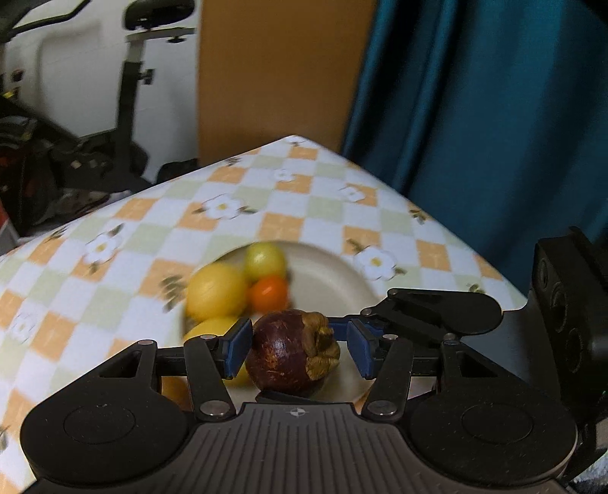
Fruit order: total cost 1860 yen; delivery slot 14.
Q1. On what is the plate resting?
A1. On the checked tablecloth

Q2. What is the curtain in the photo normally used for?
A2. Blocking light and providing privacy

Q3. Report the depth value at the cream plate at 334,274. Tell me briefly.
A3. It's roughly 30.7 centimeters from the lens.

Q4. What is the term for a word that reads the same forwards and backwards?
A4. Such a word is called a palindrome.

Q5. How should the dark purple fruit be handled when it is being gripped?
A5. It should be held gently yet securely, so that it is neither crushed nor dropped.

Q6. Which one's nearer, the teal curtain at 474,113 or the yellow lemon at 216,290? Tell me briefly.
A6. The yellow lemon sits closer.

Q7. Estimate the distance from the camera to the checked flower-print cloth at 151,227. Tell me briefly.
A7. Estimated at 33.9 centimeters.

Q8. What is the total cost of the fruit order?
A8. 1860 yen

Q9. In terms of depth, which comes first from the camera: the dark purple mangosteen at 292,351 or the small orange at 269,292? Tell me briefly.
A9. Looks like the dark purple mangosteen.

